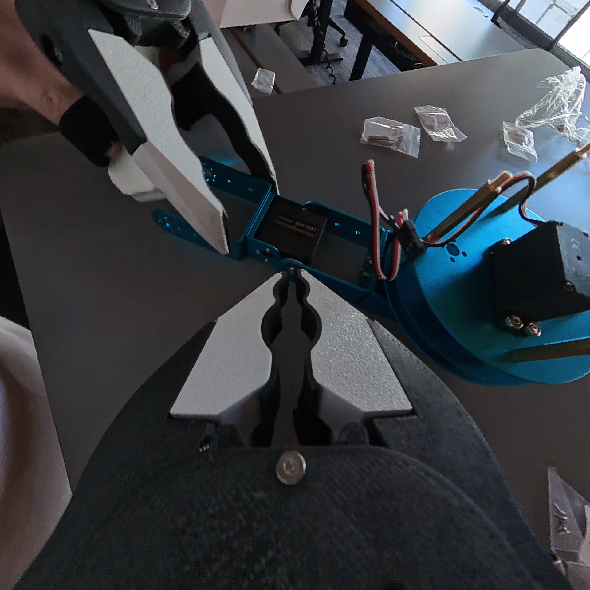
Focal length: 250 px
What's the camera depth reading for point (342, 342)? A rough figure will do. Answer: ~9 centimetres
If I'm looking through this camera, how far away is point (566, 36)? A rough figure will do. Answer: ~218 centimetres
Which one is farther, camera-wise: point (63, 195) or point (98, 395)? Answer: point (63, 195)
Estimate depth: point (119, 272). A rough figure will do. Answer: ~16 centimetres
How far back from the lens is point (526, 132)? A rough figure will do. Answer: ~30 centimetres
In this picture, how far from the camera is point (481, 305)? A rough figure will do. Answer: ~13 centimetres
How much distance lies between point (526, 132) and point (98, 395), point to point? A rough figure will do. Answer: ~49 centimetres
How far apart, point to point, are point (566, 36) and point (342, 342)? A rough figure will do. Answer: ~390 centimetres
